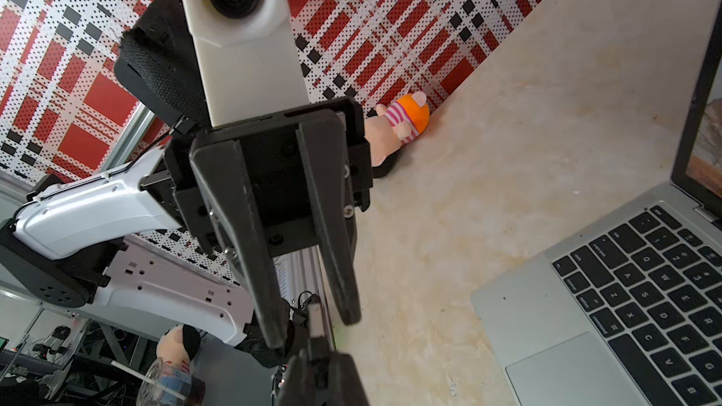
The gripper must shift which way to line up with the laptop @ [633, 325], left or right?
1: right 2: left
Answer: 1
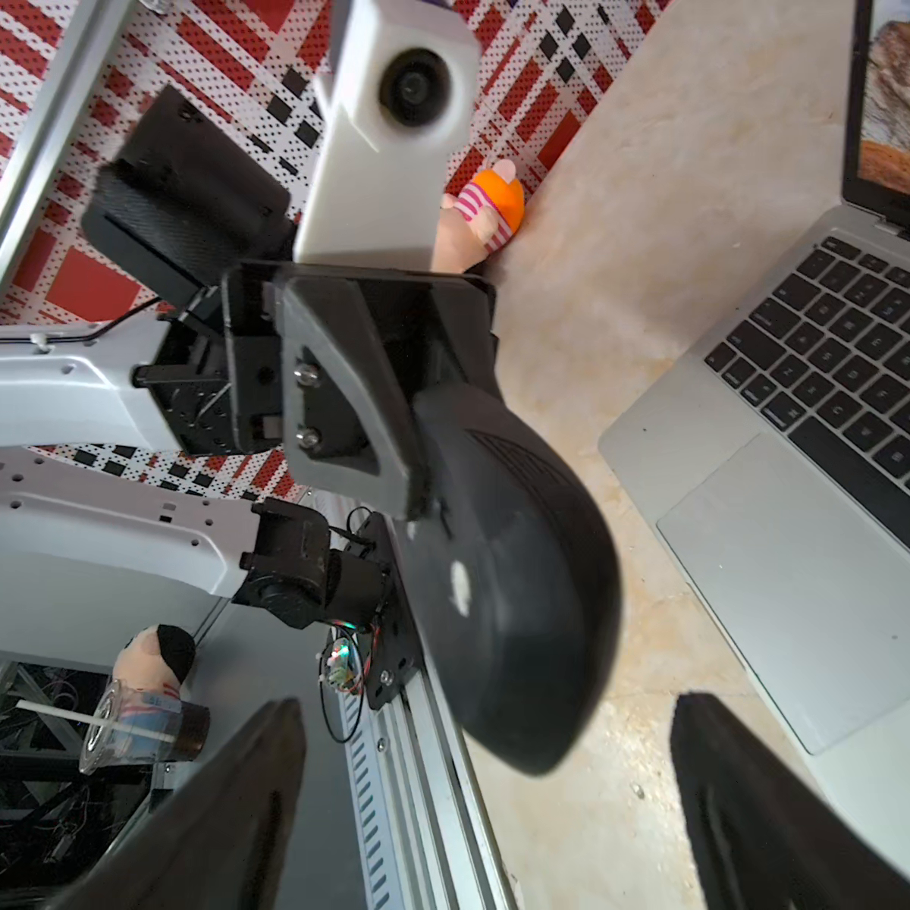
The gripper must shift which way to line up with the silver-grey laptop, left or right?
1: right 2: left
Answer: 1
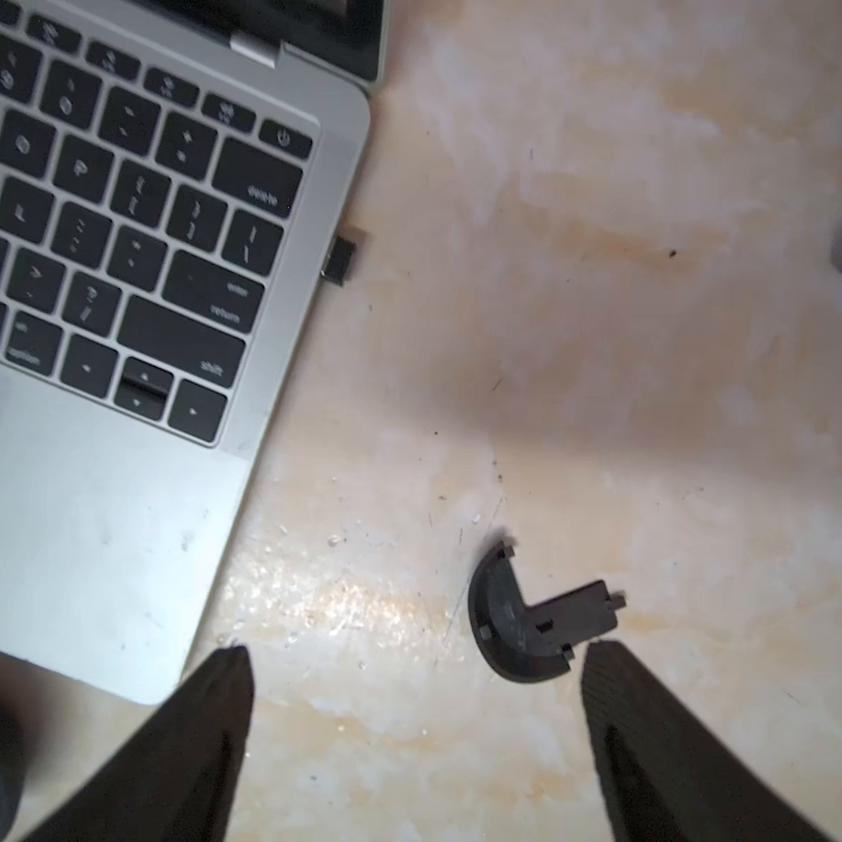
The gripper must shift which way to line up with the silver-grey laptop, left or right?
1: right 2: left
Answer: 2
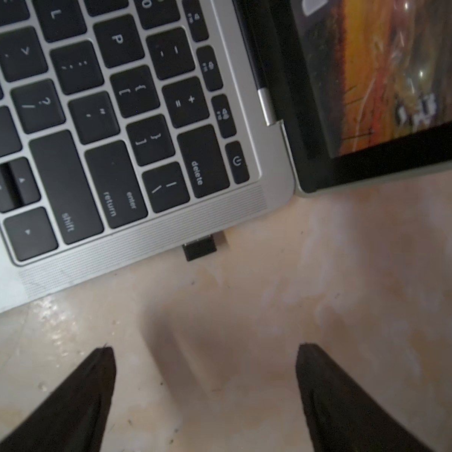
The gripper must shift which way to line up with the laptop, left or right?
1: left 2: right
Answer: 1
